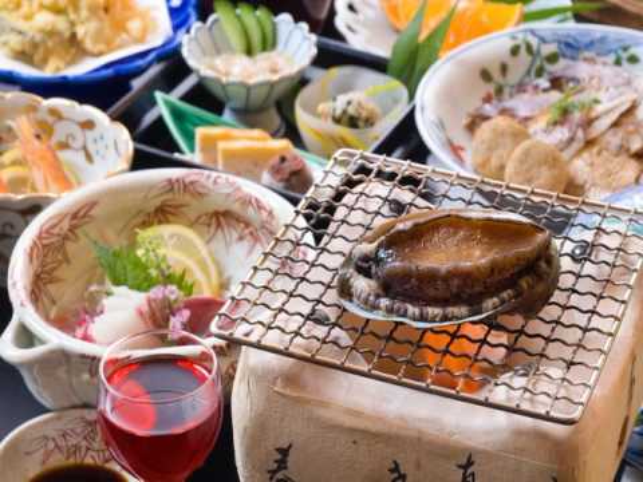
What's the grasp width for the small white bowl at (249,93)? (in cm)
7.4 cm
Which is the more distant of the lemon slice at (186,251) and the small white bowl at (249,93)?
The small white bowl
